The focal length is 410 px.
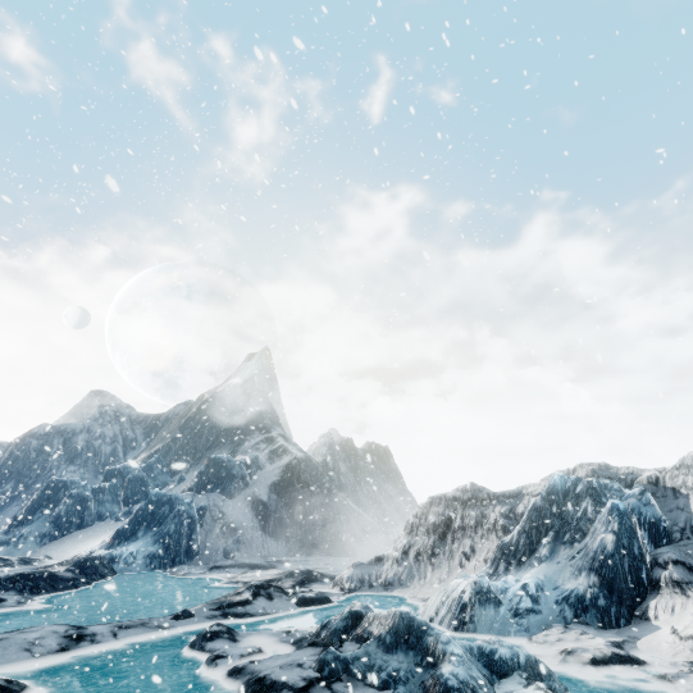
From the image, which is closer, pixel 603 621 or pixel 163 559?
pixel 603 621

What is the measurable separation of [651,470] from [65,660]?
77.8ft

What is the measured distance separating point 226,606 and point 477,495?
47.3 ft

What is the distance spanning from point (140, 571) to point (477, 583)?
26.3 meters

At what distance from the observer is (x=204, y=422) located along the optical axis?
61.7 m

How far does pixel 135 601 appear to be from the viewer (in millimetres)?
19463

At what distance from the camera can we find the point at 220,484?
143 feet

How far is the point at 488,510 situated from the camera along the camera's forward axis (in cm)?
2197

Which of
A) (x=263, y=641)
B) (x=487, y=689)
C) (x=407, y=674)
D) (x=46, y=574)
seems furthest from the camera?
(x=46, y=574)

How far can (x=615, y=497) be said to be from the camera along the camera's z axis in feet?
56.3

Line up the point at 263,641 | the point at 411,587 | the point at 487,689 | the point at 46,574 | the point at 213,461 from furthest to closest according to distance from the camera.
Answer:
the point at 213,461 > the point at 46,574 > the point at 411,587 > the point at 263,641 > the point at 487,689

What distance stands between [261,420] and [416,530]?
40985 mm

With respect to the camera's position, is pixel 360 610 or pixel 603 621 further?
pixel 603 621

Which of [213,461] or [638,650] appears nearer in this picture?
[638,650]

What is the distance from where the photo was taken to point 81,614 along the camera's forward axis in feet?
53.4

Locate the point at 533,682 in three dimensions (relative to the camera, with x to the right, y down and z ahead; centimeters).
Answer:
(331, 599, 715)

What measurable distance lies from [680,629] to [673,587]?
218 cm

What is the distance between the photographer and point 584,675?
8620mm

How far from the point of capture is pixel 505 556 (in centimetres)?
1657

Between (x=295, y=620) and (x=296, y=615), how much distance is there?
0.47m

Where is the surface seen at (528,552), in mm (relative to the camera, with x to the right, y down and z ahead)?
(7310, 8393, 16295)

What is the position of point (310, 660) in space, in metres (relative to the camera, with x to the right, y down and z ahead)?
(-0.74, 6.47, 8.32)

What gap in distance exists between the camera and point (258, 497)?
42.2 meters
